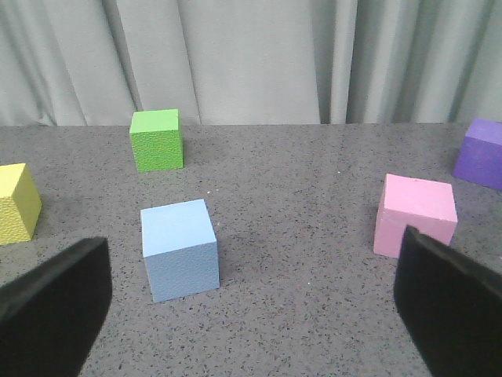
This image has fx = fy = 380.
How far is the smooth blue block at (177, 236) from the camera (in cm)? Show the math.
True size ≈ 8.3 cm
Edge pixels: (171, 204), (188, 294)
Apparent size = √((188 - 171)² + (294 - 204)²) = 92 px
Distance from the camera = focal length · true size / apparent size = 380 · 8.3 / 92 = 34.3 cm
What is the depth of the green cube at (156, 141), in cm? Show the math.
True size ≈ 8.0 cm
Edge pixels: (154, 111), (158, 169)
Apparent size = √((158 - 154)² + (169 - 111)²) = 58 px
Distance from the camera = focal length · true size / apparent size = 380 · 8.0 / 58 = 52.4 cm
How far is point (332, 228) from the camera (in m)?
0.422
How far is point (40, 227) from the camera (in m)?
0.431
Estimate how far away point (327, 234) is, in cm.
41.4
